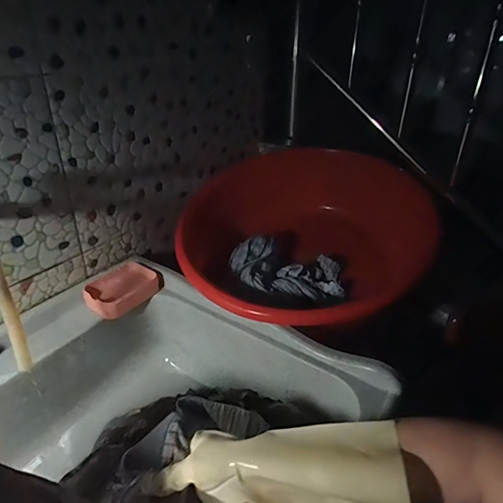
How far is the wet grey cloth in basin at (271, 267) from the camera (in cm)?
84.4
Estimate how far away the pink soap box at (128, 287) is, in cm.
73.4
